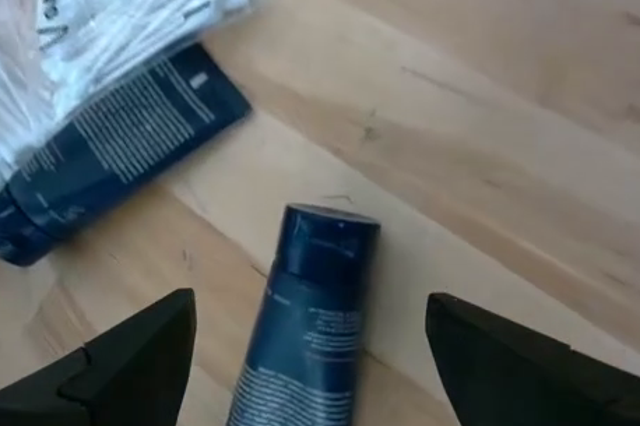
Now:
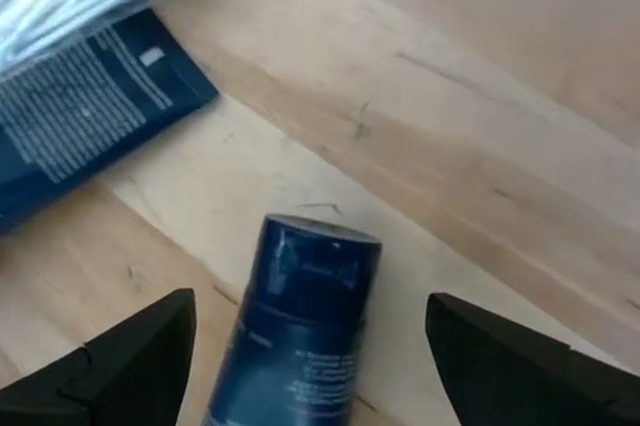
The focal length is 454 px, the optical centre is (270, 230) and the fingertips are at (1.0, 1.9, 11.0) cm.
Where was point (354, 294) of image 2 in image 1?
[354, 262]
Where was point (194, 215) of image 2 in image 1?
[234, 207]
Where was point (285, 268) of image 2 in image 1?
[299, 243]
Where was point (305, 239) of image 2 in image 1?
[316, 221]
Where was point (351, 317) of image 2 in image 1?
[353, 281]
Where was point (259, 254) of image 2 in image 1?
[281, 235]
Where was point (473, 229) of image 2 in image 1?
[466, 215]
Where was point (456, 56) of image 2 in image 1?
[450, 68]
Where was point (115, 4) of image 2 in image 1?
[170, 42]
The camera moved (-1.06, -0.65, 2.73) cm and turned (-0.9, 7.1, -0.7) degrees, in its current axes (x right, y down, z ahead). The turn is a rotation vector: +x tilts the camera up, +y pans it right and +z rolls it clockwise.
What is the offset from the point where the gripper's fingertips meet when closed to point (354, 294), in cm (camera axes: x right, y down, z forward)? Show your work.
Same point in image 1: (354, 262)
Lens distortion: small
Without the rotation = (354, 262) rotated by (0.9, -7.1, 0.7) degrees = (296, 255)
Parallax in x = 296 - 354 = -58 px
Pixels from centre = 296 - 270 = 26 px
Depth = (focal length * move right - pixels from centre * move ahead) / parallax = (454 * (-1.06) - 26 * 2.73) / (-58) = (-481.24 - 70.98) / (-58) = -552.22 / (-58) = 9.5 cm
Right of the camera = (x - centre x) * depth / focal length = (354 - 270) * 9.5 / 454 = 1.8 cm
Down from the camera = (y - centre y) * depth / focal length = (294 - 230) * 9.5 / 454 = 1.3 cm
From the fingertips = (right, down, depth) - fingertips = (1.8, 1.3, 9.5) - (1.0, 1.9, 11.0) = (0.8, -0.6, -1.5) cm
Between the fingers? maybe
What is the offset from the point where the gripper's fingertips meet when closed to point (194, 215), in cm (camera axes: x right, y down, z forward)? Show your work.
Same point in image 1: (234, 207)
Lens distortion: small
Without the rotation = (234, 207) rotated by (0.9, -7.1, 0.7) degrees = (177, 199)
Parallax in x = 177 - 194 = -17 px
Pixels from centre = 177 - 270 = -93 px
Depth = (focal length * move right - pixels from centre * move ahead) / parallax = (454 * (-1.06) - (-93) * 2.73) / (-17) = (-481.24 - (-253.89)) / (-17) = -227.35 / (-17) = 13.4 cm
Right of the camera = (x - centre x) * depth / focal length = (194 - 270) * 13.4 / 454 = -2.2 cm
Down from the camera = (y - centre y) * depth / focal length = (215 - 230) * 13.4 / 454 = -0.4 cm
From the fingertips = (right, down, depth) - fingertips = (-2.2, -0.4, 13.4) - (1.0, 1.9, 11.0) = (-3.2, -2.3, 2.4) cm
Between the fingers? no
